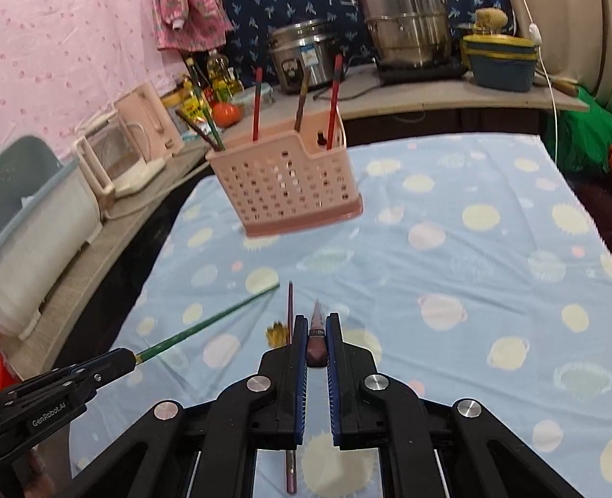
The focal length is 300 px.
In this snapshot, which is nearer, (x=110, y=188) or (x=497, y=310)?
(x=497, y=310)

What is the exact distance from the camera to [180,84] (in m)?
1.082

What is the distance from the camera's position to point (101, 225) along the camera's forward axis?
0.592 metres

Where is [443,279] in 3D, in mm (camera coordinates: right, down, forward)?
(146, 33, 294)

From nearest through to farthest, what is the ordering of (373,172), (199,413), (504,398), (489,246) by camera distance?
(199,413) < (504,398) < (489,246) < (373,172)

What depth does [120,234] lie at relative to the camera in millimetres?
515

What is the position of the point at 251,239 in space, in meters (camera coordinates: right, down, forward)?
(-0.084, -0.014, 0.461)

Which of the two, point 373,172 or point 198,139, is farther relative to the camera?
point 198,139

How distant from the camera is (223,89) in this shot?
1.027 m

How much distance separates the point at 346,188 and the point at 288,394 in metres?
0.351

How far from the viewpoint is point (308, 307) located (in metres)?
0.328

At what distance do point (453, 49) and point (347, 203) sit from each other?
0.872 meters

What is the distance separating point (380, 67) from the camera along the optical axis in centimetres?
82.2

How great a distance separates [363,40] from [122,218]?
1122mm

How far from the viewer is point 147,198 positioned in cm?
60.7

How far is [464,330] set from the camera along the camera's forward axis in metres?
0.245

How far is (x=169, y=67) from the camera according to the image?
1.025 metres

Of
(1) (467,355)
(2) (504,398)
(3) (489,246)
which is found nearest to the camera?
(2) (504,398)

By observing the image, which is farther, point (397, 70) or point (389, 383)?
point (397, 70)

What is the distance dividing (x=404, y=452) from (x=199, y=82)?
4.311 feet

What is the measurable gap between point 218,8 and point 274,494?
1457 millimetres

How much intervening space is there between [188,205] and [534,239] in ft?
2.128

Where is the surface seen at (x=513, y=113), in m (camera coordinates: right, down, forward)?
(0.587, -0.389, 0.642)
